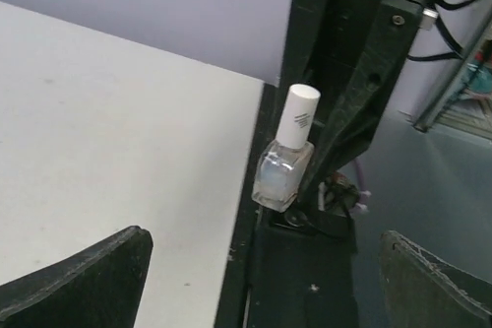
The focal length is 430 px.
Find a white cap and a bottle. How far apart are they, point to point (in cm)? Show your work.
White cap: pixel (303, 95), depth ≈ 20.8 cm
Bottle: pixel (285, 159), depth ≈ 22.6 cm
Offset across the image ≈ 3.1 cm
Depth offset = 22.6 - 20.8 = 1.8 cm
Total distance = √(offset across the image² + depth offset²) = √(3.1² + 1.8²) = 3.6 cm
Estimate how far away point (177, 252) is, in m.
0.497
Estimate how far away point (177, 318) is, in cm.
44.2
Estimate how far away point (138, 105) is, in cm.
65.5
